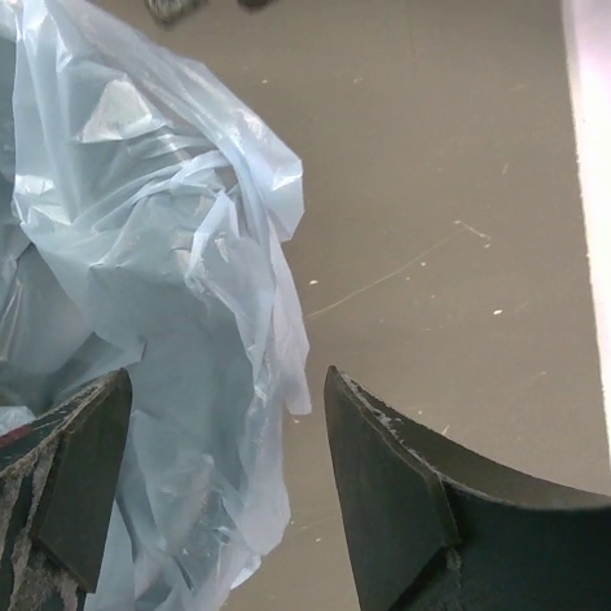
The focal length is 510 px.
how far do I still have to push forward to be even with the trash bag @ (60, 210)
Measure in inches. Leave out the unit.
2.0

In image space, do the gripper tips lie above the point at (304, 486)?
yes

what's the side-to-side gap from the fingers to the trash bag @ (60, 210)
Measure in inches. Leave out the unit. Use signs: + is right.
-2.1

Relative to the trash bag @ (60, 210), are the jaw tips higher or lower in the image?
lower

